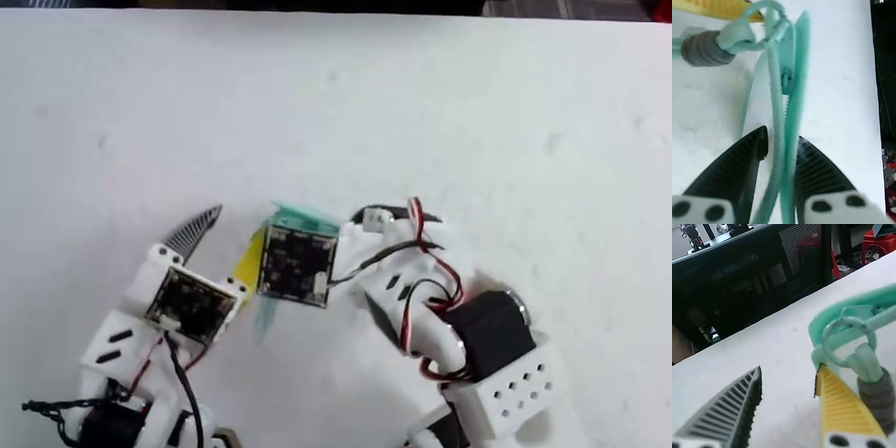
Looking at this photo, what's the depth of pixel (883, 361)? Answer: 0.323 metres
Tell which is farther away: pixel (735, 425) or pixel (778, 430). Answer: Pixel (778, 430)
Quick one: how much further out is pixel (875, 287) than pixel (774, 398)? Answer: 0.138 metres
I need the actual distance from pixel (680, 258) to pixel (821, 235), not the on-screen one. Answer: 0.371 metres
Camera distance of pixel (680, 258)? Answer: 0.463 metres
